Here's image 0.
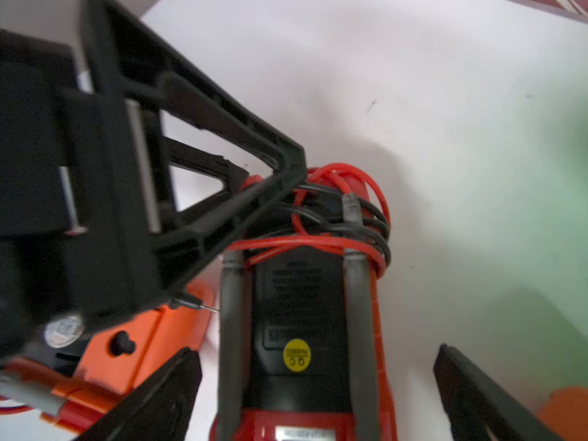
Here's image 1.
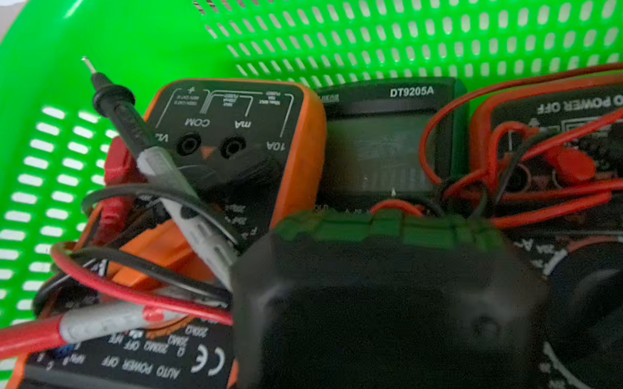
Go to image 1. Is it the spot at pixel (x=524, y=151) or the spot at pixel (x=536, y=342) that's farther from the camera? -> the spot at pixel (x=524, y=151)
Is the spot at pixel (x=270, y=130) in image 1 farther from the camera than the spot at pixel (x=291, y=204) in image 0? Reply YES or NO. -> YES
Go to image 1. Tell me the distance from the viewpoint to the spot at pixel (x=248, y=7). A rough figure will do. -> 165 millimeters
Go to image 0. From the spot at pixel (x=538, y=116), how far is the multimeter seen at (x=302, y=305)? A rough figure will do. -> 209 millimeters
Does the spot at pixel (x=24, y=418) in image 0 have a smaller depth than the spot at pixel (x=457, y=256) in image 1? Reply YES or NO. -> NO
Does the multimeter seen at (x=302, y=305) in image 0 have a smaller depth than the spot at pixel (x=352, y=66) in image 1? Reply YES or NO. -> YES
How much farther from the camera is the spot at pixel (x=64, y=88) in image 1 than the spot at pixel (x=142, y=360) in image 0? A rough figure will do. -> 44 millimeters
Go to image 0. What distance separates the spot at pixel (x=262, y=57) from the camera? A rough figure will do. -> 237 millimeters
